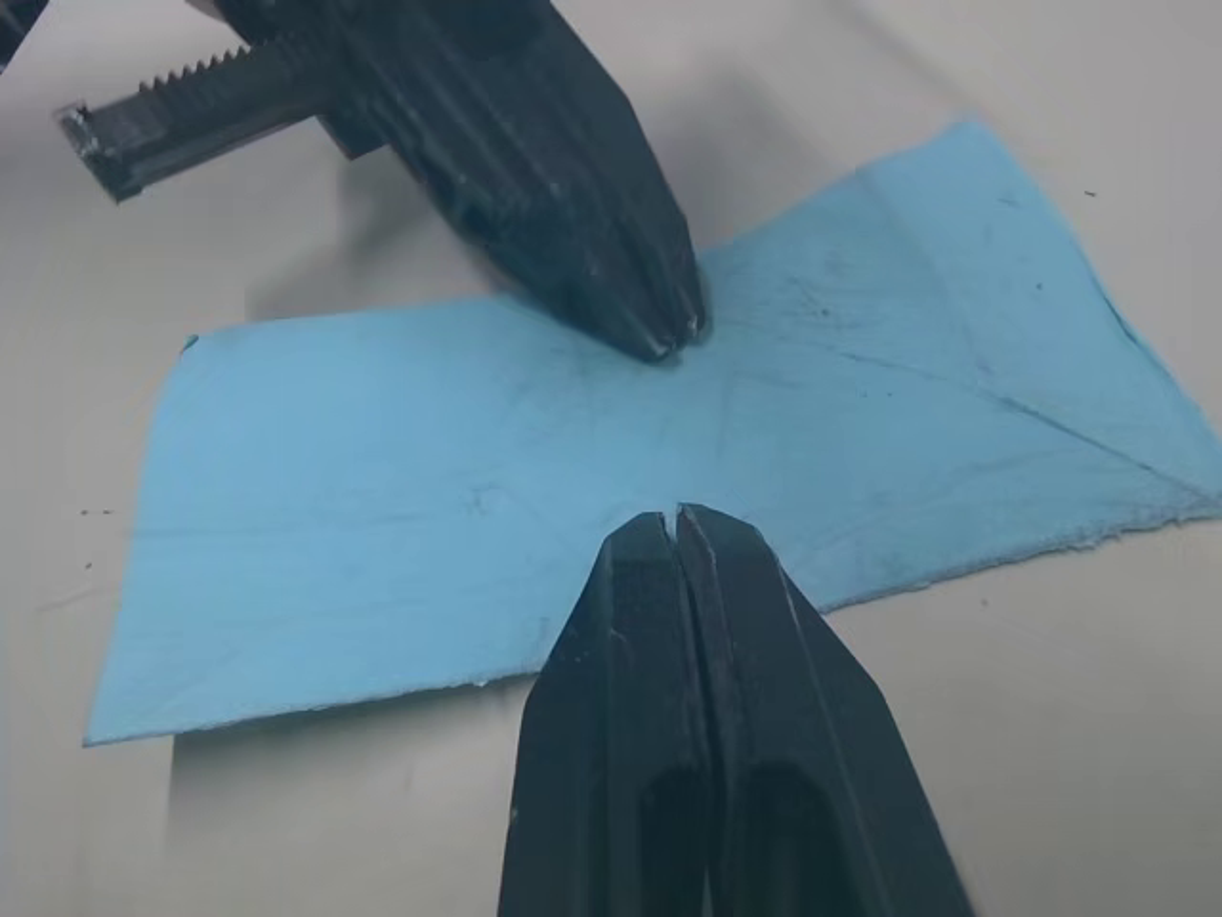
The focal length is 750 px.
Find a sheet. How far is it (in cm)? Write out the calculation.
Position in the image: (382, 478)
Endpoints: (128, 554), (1117, 315)
Size in the image = sqrt((1117 - 128)**2 + (554 - 315)**2) = 1017 px
Physical size ~ 15.1 cm
Distance from the camera = focal length * physical size / size in the image = 750 * 15.1 / 1017 = 11.1 cm
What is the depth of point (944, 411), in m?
0.11
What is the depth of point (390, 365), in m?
0.13
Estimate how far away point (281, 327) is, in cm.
13.3
